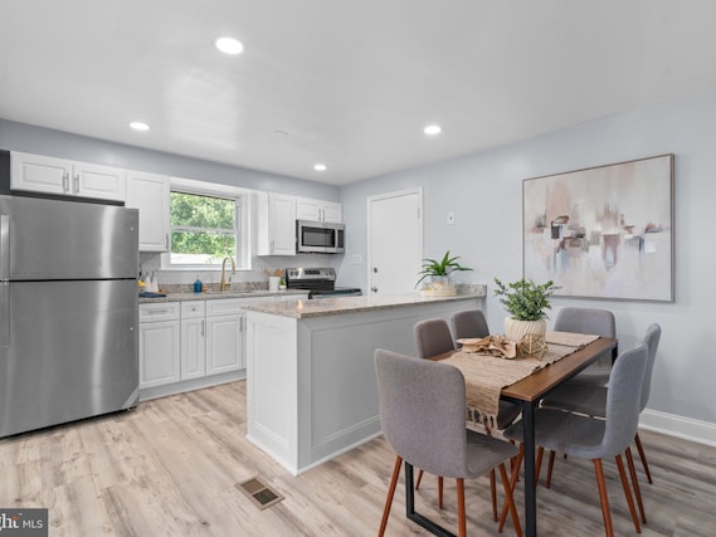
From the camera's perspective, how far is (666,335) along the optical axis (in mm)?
2784

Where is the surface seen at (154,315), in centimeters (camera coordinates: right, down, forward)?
(-182, 42, 350)

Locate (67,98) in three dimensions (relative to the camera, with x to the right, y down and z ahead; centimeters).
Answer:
(-201, -118, 272)

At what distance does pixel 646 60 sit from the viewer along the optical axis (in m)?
2.21

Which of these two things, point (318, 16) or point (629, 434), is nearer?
point (629, 434)

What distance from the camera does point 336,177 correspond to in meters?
5.09

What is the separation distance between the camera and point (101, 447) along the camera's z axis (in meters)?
2.61

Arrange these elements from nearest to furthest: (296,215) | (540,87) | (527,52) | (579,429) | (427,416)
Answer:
(427,416) < (579,429) < (527,52) < (540,87) < (296,215)

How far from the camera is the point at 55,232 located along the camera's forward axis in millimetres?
2871

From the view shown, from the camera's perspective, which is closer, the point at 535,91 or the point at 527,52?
the point at 527,52

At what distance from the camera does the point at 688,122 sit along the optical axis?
268cm

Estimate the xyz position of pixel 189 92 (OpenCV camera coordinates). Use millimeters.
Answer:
(-1135, -1187, 2640)

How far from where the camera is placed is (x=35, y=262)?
110 inches

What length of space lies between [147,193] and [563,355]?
147 inches

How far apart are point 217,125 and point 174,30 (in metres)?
1.28

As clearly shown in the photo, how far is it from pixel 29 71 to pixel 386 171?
3.33 metres

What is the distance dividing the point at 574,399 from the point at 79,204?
11.9ft

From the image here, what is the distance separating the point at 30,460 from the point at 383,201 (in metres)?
3.96

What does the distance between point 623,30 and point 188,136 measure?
3245mm

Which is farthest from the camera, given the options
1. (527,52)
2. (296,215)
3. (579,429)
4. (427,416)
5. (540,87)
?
(296,215)

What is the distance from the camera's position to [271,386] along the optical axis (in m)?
2.49

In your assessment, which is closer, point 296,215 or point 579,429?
point 579,429

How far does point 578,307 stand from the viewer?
10.2 feet
